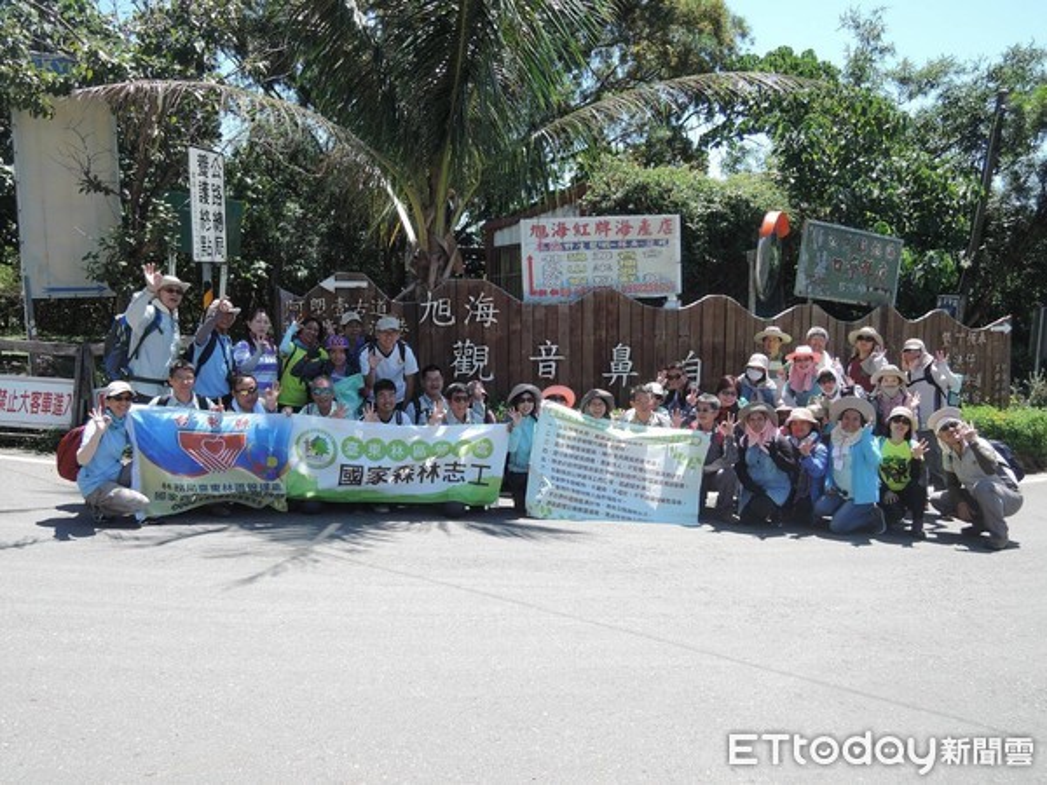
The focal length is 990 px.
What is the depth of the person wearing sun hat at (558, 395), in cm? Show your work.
Edge pixels: (542, 390), (576, 400)
True size ≈ 34.7 cm
Size in pixels = √((576 - 542)² + (400 - 390)²) = 35 px
Distance from the camera = focal length × true size / size in pixels = 990 × 34.7 / 35 = 981.5 cm
